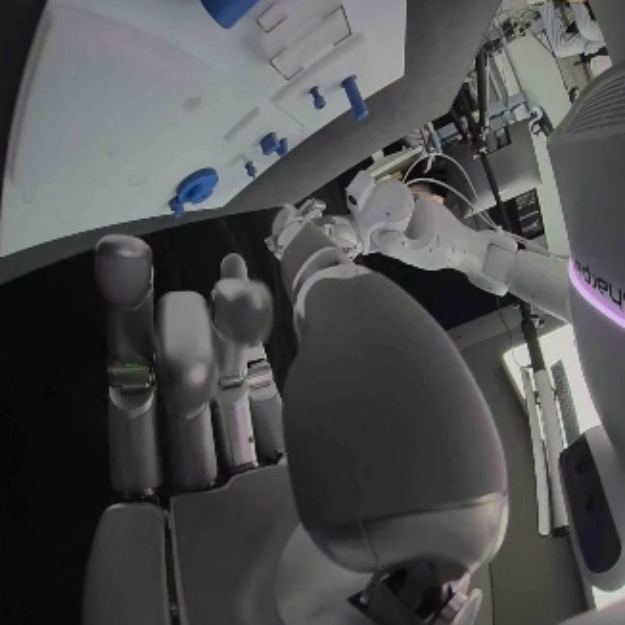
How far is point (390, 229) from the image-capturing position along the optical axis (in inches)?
16.43

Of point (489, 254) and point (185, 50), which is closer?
point (185, 50)

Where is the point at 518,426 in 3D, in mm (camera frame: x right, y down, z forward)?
(1530, 672, 1491)

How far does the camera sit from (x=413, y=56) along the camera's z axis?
0.280 m

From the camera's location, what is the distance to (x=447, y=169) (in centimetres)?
135.9

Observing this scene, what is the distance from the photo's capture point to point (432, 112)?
22.15 inches

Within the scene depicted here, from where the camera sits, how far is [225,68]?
0.166 metres

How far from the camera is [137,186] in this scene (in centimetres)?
23.2

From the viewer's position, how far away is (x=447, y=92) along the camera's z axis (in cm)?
46.4

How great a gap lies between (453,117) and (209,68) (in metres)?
0.847

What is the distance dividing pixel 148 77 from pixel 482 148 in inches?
36.57

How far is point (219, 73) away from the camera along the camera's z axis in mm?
168

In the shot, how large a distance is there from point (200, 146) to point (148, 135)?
78mm

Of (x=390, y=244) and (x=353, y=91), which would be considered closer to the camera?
(x=353, y=91)

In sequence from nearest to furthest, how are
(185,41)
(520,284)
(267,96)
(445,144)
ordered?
(185,41), (267,96), (520,284), (445,144)

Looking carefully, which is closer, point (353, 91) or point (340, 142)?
point (353, 91)

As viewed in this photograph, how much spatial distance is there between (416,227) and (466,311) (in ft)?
8.630

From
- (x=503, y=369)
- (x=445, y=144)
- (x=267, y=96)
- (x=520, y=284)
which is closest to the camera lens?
(x=267, y=96)

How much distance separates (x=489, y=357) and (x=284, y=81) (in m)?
2.587

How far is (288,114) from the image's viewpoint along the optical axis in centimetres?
28.1

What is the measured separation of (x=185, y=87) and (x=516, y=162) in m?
1.677

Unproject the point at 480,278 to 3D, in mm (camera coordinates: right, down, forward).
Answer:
(353, -56, 476)

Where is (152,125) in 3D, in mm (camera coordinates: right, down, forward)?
(-134, -127, 170)
